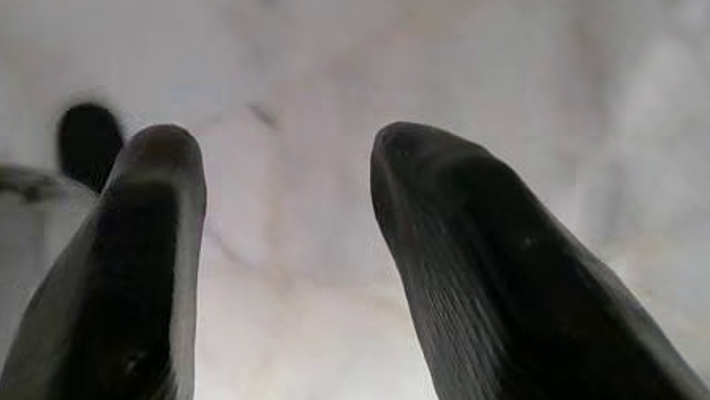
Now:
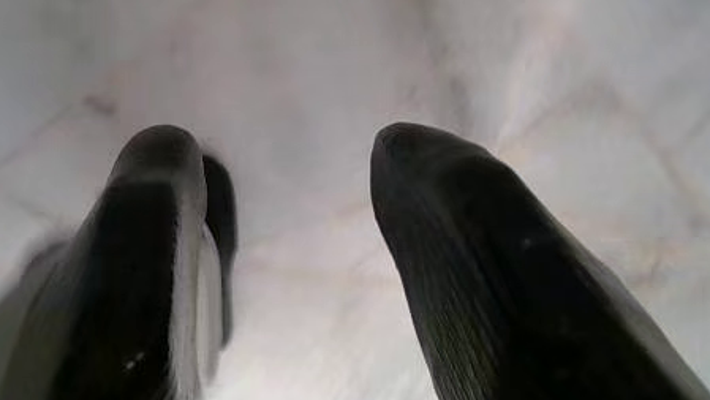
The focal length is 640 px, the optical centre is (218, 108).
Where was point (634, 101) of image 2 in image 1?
out of view
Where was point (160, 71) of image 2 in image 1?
[329, 94]
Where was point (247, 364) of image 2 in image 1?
[356, 396]
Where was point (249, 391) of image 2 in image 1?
out of view
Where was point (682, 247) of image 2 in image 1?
out of view
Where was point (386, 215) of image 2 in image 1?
on the gripper
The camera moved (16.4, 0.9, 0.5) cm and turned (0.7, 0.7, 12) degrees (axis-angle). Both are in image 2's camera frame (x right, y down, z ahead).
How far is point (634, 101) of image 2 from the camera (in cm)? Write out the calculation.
Same point in image 1: out of view, so can't triangulate
Depth by eye ≈ 66.1 cm
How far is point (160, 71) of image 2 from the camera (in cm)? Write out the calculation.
Same point in image 1: (329, 94)
Lens distortion: small
With the camera's turn undone = (329, 94) rotated by (-0.7, -0.7, -12) degrees = (316, 80)
Disparity in x = 316 − 160 = 156 px
Pixels from centre = 316 − 218 = 98 px
Depth = (focal length × move right − pixels from centre × move ahead) ÷ disparity = (640 × 16.4 − 98 × 0.5) ÷ 156 = (10496 − 49) ÷ 156 = 10447 ÷ 156 = 67.0 cm
